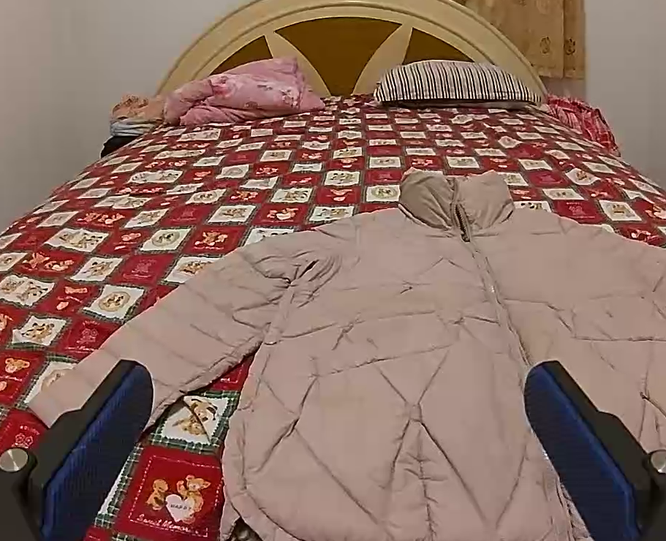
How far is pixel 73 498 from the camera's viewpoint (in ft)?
0.228

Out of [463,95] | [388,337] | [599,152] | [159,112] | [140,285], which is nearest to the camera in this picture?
[388,337]

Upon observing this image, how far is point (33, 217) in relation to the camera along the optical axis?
0.930m

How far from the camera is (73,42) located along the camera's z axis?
78.65 inches

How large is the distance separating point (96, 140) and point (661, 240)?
8.565ft

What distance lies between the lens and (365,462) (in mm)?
317

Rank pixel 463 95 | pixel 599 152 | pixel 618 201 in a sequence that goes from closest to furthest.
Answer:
pixel 618 201 < pixel 599 152 < pixel 463 95

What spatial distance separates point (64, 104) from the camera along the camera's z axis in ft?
6.828

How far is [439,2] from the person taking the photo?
5.534ft

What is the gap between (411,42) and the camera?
1.795 m

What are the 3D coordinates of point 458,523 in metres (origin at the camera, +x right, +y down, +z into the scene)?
(0.085, 0.177, 0.270)

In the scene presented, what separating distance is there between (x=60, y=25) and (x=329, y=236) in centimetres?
231.8

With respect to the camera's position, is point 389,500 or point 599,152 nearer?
point 389,500

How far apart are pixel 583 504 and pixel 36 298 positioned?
0.750m

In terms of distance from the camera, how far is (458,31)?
1729mm

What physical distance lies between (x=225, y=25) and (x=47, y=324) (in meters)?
1.810

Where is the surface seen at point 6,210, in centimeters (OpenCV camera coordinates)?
(-154.5, -25.6, 171.9)

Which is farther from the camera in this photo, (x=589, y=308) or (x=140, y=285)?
(x=140, y=285)

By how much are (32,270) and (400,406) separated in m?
0.692

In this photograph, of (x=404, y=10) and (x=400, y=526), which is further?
(x=404, y=10)

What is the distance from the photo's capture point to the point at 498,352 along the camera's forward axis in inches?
15.82

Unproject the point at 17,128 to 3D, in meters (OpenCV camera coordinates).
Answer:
(-1.546, -0.660, 1.726)

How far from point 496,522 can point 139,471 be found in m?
0.305
